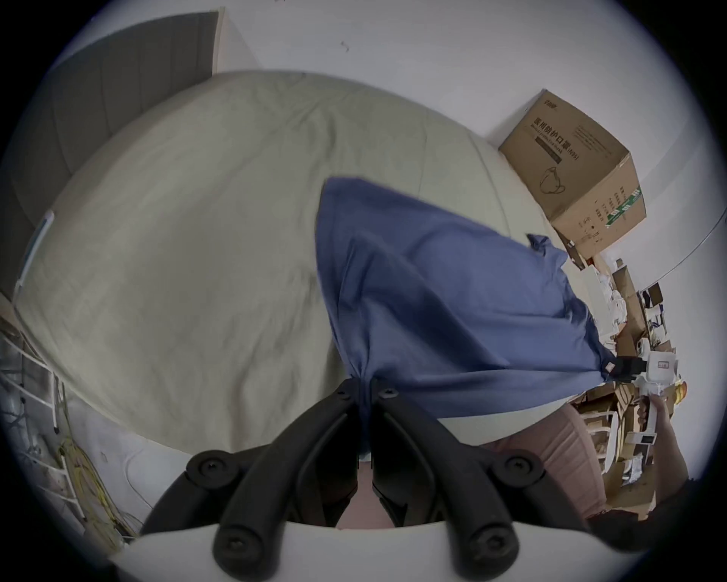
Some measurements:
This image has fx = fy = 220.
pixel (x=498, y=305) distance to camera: 0.260 meters
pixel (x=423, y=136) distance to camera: 0.470 meters
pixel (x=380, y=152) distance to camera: 0.342 meters
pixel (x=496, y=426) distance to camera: 0.199 meters
